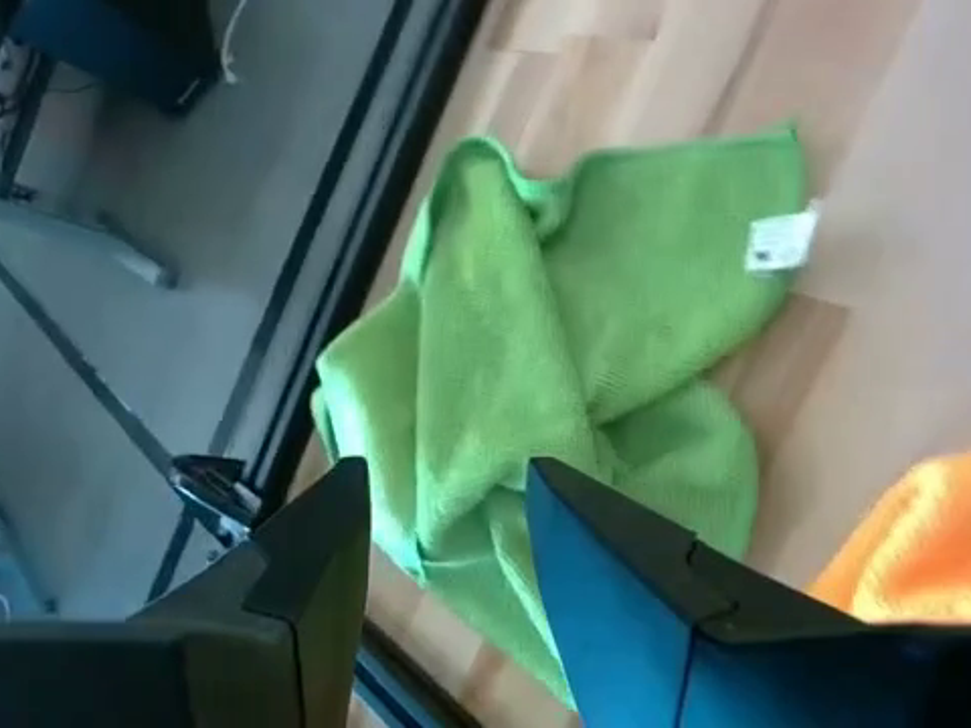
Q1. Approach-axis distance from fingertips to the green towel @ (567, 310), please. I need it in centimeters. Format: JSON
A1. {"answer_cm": 15.3}

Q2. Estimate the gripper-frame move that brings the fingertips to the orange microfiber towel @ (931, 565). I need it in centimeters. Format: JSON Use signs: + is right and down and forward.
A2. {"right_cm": 13.8, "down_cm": 5.5, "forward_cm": 5.3}

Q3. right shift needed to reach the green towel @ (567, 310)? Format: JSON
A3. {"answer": true}

